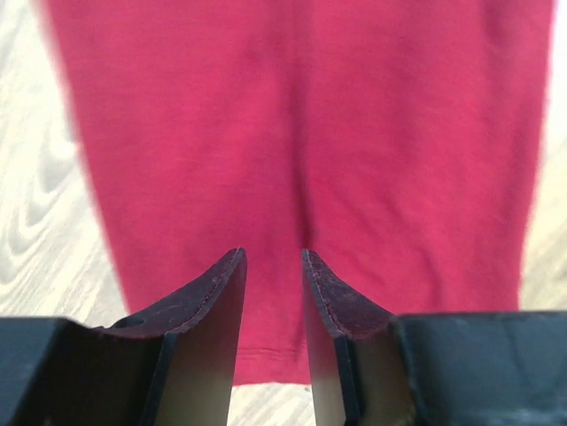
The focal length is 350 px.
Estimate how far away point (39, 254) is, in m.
0.222
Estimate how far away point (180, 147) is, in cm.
19.3
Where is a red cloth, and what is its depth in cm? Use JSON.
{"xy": [363, 132], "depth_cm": 18.3}
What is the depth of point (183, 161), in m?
0.196
